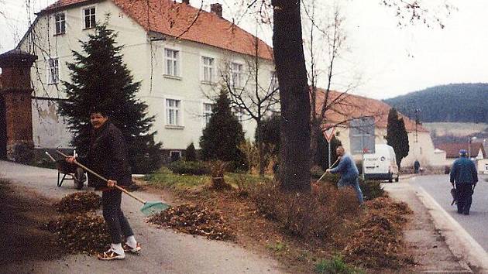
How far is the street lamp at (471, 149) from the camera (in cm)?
993.8
